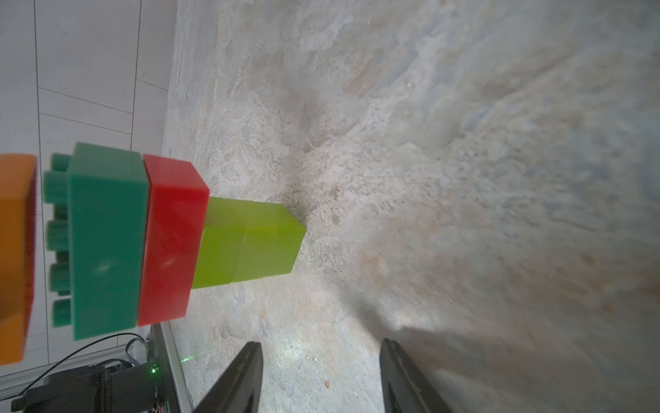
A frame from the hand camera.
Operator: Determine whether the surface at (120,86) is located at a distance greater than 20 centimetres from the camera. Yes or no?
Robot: Yes.
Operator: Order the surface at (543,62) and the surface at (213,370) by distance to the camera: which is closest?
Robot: The surface at (543,62).
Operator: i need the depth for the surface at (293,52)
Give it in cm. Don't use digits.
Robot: Fifteen centimetres.
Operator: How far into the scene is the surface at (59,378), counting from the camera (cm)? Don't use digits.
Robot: Thirty-one centimetres.
